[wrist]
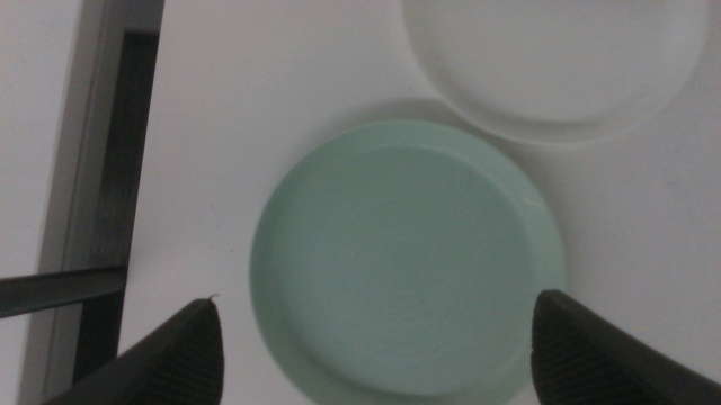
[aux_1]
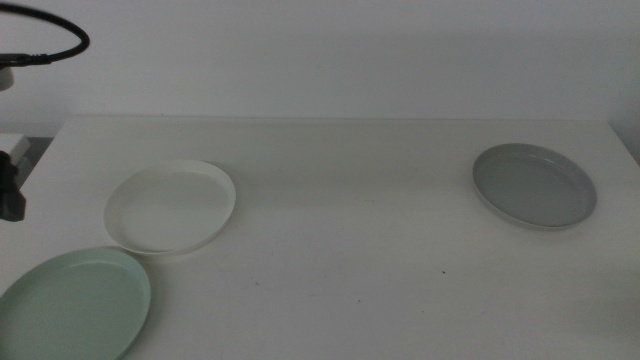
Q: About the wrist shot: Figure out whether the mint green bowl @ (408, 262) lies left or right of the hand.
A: Right.
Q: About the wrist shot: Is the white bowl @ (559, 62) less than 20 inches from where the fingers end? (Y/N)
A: Y.
